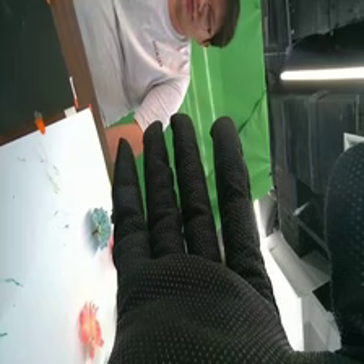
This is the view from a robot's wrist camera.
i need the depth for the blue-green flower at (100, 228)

0.33 meters

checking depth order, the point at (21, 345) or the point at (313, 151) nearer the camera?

the point at (21, 345)

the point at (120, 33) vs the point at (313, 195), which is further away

the point at (313, 195)

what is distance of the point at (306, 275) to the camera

2.63 meters

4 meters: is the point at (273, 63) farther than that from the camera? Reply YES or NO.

NO

